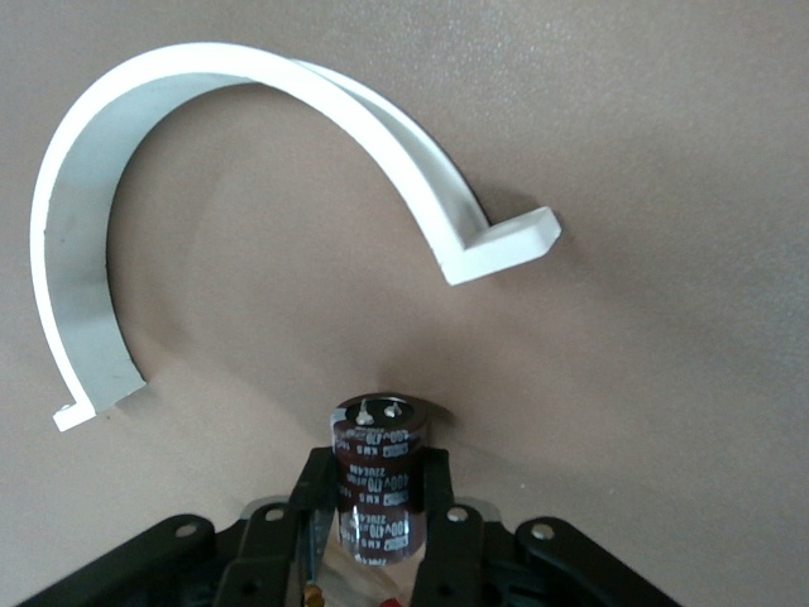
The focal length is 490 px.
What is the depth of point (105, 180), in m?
0.170
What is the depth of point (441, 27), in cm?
12.6
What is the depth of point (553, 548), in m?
0.104
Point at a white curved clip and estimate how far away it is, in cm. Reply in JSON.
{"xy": [105, 125], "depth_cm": 14.9}
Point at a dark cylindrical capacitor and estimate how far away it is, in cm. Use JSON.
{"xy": [377, 429], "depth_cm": 14.3}
